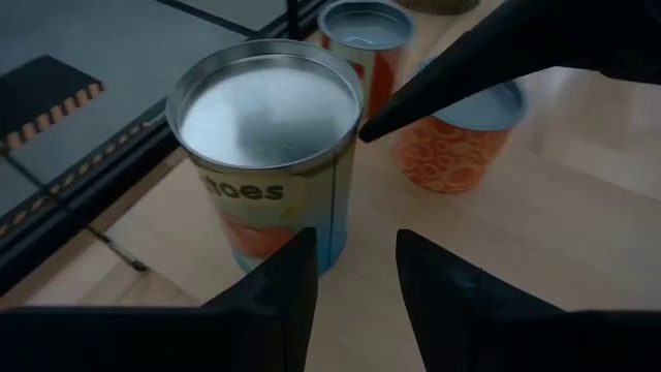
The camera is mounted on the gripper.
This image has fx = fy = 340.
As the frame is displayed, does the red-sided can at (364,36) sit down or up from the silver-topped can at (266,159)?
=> Up.
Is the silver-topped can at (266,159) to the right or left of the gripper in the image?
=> Left.
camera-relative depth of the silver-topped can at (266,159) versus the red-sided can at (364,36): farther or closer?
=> Closer.
